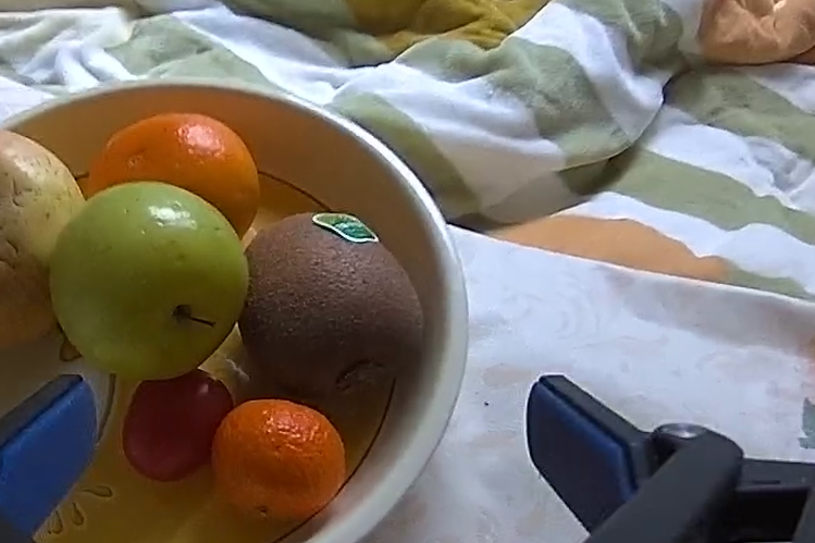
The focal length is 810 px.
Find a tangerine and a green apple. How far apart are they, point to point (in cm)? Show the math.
Tangerine: at (195, 152), depth ≈ 24.9 cm
Green apple: at (146, 270), depth ≈ 19.9 cm
Difference in the image plane ≈ 3.2 cm
Depth difference = 24.9 - 19.9 = 5.0 cm
Distance = √(difference in the image plane² + depth difference²) = √(3.2² + 5.0²) = 5.9 cm
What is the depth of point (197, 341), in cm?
20.5
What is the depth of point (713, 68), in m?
0.628
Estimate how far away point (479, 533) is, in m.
0.214
